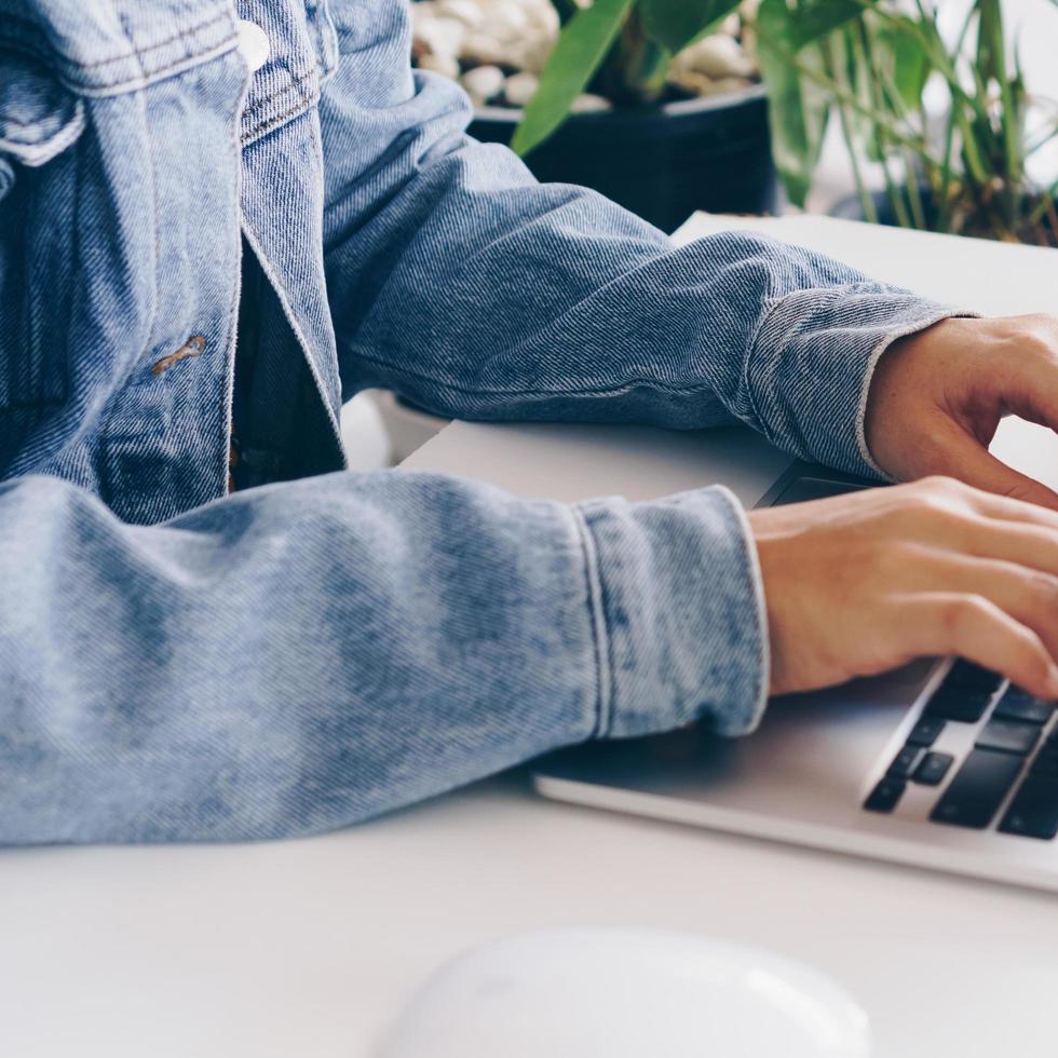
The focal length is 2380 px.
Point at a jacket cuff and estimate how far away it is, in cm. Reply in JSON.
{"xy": [675, 614], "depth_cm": 60.3}
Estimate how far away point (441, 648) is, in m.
0.598
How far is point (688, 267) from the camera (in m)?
0.791
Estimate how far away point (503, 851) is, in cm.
59.8
